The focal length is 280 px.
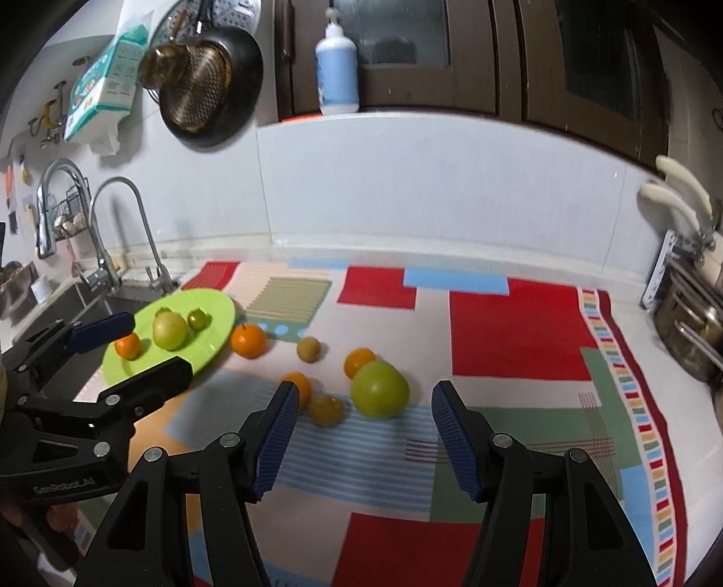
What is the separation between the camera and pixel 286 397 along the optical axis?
10.3 cm

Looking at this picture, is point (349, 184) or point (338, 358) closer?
point (338, 358)

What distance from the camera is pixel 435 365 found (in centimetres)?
28.0

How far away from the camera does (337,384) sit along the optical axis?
10.39 inches

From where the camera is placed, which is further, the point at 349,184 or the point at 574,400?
the point at 349,184

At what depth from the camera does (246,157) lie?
0.38 m

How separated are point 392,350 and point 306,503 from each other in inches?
7.17

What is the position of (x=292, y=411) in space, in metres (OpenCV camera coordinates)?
(-0.030, 0.041, 0.106)

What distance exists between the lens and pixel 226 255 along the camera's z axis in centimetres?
48.0

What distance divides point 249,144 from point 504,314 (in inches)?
18.03

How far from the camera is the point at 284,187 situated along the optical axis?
0.40 m

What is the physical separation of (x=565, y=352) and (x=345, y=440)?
27.4cm

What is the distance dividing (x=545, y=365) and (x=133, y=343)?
0.51m

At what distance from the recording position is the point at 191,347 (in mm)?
301

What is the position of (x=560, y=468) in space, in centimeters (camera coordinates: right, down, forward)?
(6.1, 5.0, 6.1)

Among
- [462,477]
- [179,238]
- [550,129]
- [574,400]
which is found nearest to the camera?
[462,477]

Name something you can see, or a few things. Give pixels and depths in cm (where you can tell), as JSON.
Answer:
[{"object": "sink", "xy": [86, 311]}, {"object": "big green apple", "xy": [379, 389], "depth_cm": 20.9}, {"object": "pan", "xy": [208, 86]}, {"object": "tangerine", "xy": [248, 340], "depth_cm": 28.0}, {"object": "lime green plate", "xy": [217, 311], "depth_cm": 34.8}]

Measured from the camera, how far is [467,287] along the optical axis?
0.38 meters
